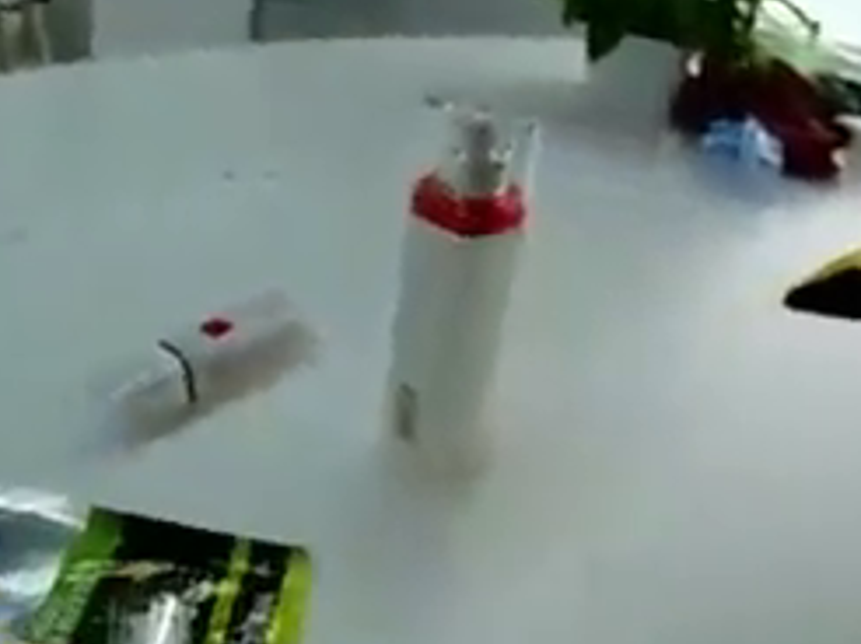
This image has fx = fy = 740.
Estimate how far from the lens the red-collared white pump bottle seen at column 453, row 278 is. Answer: 28.0 cm
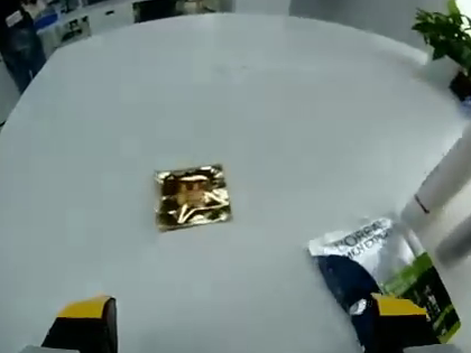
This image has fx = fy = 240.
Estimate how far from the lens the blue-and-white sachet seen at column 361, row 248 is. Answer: 17.8 cm
